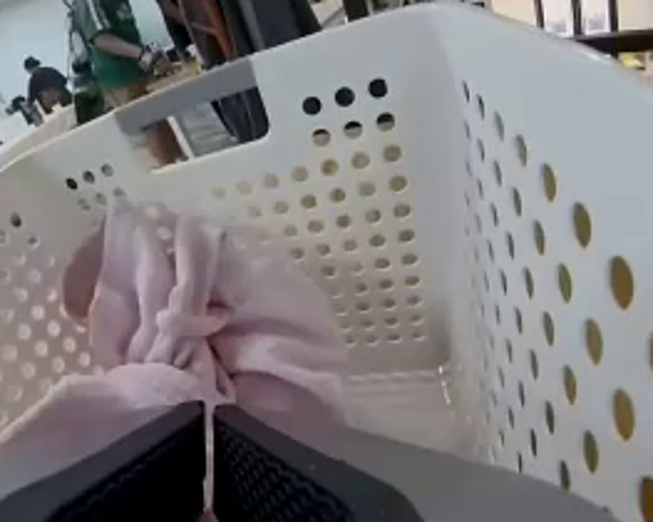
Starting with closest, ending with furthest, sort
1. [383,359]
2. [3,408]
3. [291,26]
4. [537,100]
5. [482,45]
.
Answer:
[537,100] < [482,45] < [3,408] < [383,359] < [291,26]

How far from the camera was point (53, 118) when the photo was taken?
2615 mm

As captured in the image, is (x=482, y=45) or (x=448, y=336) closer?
(x=482, y=45)

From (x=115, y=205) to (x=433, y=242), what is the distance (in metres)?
0.172

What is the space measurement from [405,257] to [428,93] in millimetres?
87

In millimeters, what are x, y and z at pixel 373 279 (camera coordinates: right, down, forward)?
(26, 10, 216)

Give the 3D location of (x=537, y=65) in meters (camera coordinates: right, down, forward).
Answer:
(0.050, -0.041, 0.078)

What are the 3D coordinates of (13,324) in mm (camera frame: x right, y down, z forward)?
(-169, 41, 159)

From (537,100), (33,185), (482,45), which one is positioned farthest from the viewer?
(33,185)

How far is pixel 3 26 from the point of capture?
10.229 ft

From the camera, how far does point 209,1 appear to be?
29.56 inches

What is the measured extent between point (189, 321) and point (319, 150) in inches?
3.77

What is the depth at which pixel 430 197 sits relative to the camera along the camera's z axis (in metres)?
0.180

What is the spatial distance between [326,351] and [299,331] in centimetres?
1.6

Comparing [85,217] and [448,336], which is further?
[448,336]

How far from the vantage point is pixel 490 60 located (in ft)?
0.331

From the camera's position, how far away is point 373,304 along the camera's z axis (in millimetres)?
228

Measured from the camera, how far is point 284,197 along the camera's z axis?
187 mm

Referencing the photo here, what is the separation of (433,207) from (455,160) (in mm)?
28

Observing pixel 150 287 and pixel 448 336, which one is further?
pixel 448 336

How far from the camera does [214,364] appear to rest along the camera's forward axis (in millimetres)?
139

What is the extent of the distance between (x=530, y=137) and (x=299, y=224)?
0.125 meters

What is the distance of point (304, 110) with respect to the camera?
0.160m
